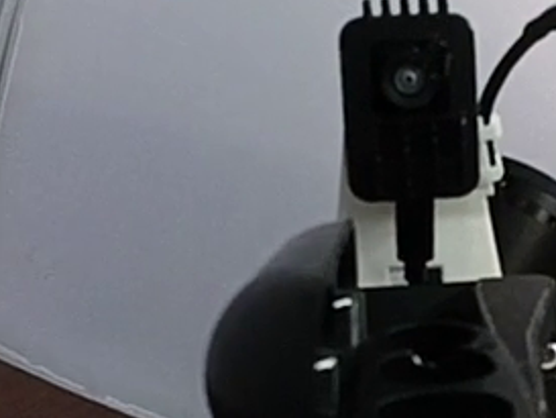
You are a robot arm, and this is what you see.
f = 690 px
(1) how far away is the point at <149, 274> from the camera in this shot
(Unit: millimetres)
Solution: 780
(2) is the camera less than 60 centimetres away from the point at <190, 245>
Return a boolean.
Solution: false
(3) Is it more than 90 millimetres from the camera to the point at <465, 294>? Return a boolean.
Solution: true
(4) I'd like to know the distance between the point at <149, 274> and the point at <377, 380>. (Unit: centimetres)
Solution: 72.0
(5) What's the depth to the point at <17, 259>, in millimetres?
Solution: 834
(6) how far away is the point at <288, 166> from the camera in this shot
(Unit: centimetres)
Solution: 72.6
